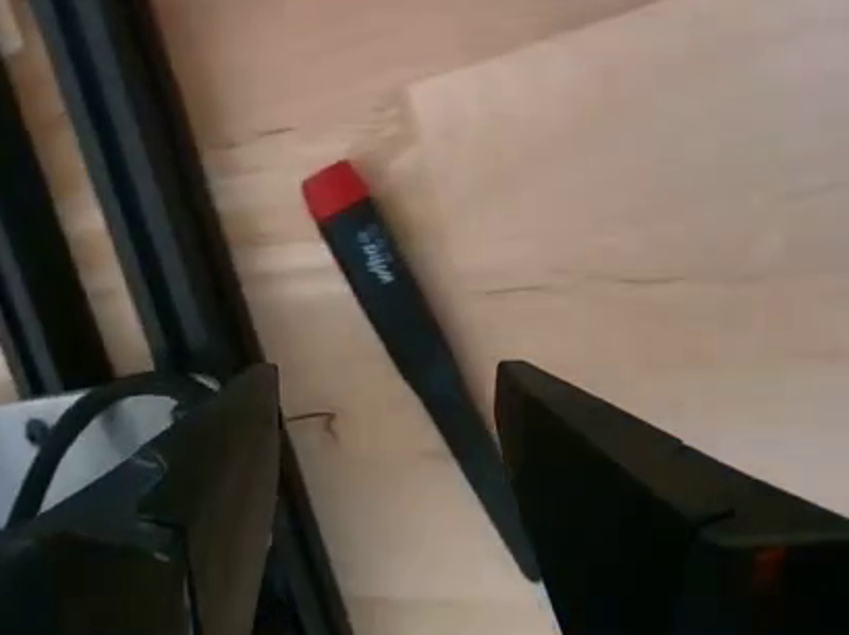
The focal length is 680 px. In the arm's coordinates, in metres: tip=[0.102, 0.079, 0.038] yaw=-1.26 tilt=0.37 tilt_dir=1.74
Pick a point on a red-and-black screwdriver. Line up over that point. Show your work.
Red-and-black screwdriver: pixel (407, 355)
Where the gripper would land: (449, 302)
Offset right in the picture ≈ -0.008 m
Offset up in the picture ≈ -0.012 m
Picture right, in the arm's axes = (cos(yaw), sin(yaw)) = (cos(-1.26), sin(-1.26)) = (0.306, -0.952)
Picture up, in the arm's axes = (-sin(yaw), cos(yaw)) = (0.952, 0.306)
Move = offset right * picture right + offset up * picture up = -0.008 * (0.306, -0.952) + (-0.012) * (0.952, 0.306) = (-0.014, 0.004) m
Target = tip + move = (0.102, 0.079) + (-0.014, 0.004) = (0.088, 0.083) m
Distance to move = sqrt((-0.014)^2 + 0.004^2) = 0.015 m
Lined up before the move (within 0.02 m)? 0.015 < 0.02, so yes
